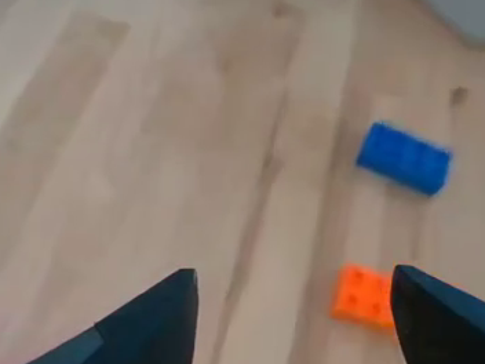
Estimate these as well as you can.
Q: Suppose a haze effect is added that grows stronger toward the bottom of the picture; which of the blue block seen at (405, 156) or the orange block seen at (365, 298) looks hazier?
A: the orange block
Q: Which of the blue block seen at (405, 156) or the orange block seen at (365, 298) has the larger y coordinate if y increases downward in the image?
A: the orange block
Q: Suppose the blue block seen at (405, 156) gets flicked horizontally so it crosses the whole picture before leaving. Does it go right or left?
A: left
